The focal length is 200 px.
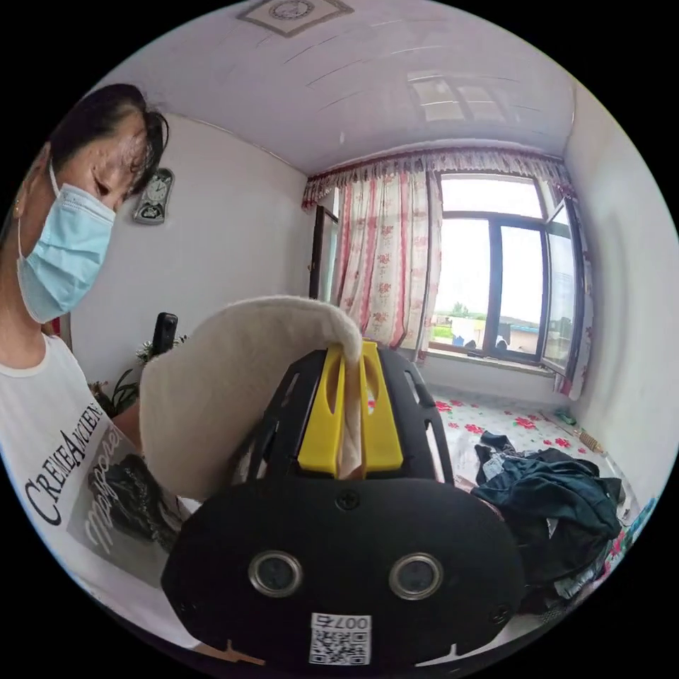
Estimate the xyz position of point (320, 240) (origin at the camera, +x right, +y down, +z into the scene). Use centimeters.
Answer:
(-22.3, -123.5, 210.5)

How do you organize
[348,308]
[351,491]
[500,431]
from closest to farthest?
[351,491], [500,431], [348,308]

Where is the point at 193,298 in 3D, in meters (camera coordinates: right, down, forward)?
(-1.492, -0.495, 1.663)

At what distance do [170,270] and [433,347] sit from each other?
2.866 metres

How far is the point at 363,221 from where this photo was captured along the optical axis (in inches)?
83.78

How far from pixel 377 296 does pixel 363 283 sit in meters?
0.228

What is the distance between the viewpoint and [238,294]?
2.075 metres

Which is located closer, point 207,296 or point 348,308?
point 207,296

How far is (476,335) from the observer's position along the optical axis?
1962 mm

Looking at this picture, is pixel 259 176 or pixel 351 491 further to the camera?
pixel 259 176

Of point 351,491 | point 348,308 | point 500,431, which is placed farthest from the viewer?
point 348,308

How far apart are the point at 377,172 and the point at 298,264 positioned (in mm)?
1652

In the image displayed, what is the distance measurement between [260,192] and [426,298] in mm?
2346

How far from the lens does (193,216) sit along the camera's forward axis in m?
1.421

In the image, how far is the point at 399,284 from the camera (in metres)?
2.055

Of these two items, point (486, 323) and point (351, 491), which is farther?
point (486, 323)

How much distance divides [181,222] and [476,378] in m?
3.387

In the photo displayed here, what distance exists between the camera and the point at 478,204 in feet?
5.294

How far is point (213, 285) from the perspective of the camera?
1.809 meters

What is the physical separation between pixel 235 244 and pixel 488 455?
2905 mm

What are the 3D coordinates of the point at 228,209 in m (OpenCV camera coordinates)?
(-1.237, -1.523, 1.693)

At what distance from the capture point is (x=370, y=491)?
4.6 centimetres

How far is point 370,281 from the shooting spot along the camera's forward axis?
7.282 feet
